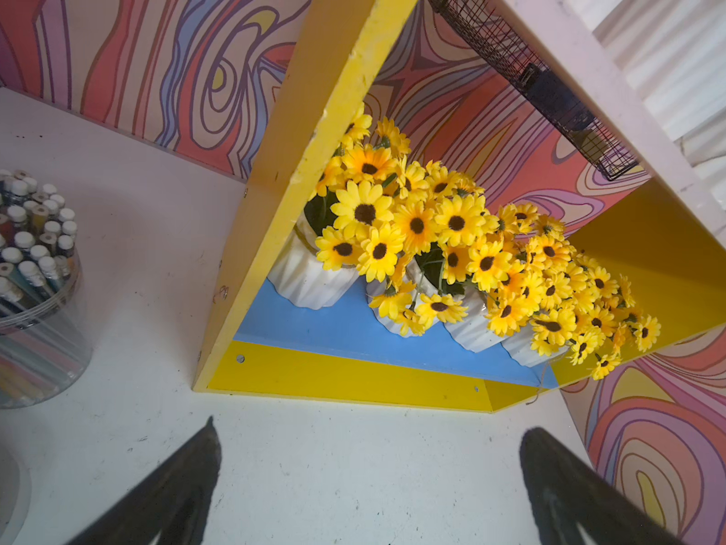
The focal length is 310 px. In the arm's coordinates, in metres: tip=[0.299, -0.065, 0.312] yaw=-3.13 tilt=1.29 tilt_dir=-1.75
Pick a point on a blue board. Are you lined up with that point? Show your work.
Blue board: pixel (340, 330)
Spot straight below the gripper: (186, 534)
Error right in the picture: about 0.067 m
Error up in the picture: about 0.145 m
Picture right, in the arm's axes = (cos(yaw), sin(yaw)) = (cos(-3.13), sin(-3.13)) = (-1.000, -0.012)
Picture up, in the arm's axes = (-sin(yaw), cos(yaw)) = (0.012, -1.000)
Move = error right * picture right + error up * picture up = 0.067 * (-1.000, -0.012) + 0.145 * (0.012, -1.000) = (-0.065, -0.146) m
New position = tip + move = (0.299, -0.065) + (-0.065, -0.146) = (0.234, -0.211) m
Distance to move = sqrt((-0.065)^2 + (-0.146)^2) = 0.160 m
Lined up (within 0.02 m)? 0.160 >= 0.02, so no
